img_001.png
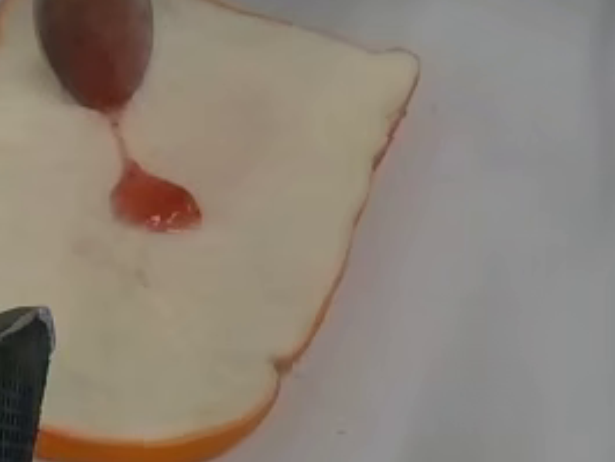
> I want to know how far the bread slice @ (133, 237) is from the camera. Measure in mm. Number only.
220
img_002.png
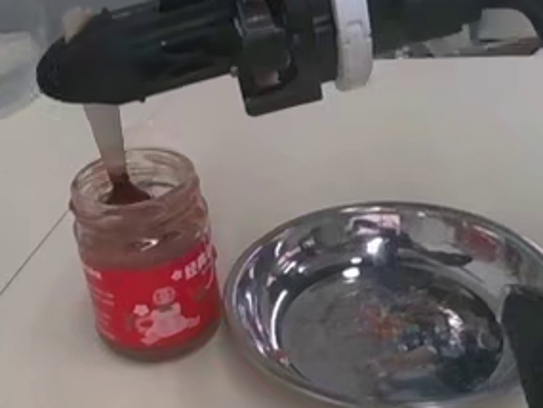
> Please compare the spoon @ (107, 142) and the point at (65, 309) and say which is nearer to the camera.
spoon @ (107, 142)
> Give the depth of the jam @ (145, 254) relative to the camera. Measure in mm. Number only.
295
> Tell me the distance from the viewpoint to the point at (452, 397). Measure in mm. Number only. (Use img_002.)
273
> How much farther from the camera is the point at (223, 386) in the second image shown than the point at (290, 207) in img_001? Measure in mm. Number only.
76
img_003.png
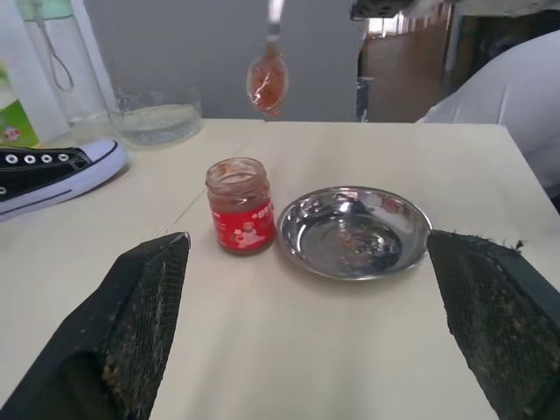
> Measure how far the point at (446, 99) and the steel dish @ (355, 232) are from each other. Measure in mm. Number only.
591
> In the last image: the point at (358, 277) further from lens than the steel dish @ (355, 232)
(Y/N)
N.
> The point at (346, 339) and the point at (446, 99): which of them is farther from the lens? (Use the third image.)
point at (446, 99)
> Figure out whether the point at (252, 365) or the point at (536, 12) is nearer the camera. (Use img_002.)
point at (536, 12)
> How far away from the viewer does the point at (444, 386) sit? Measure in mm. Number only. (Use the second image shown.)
294
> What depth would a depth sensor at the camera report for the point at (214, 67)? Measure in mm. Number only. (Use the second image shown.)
260
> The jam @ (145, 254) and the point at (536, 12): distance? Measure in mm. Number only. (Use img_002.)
160
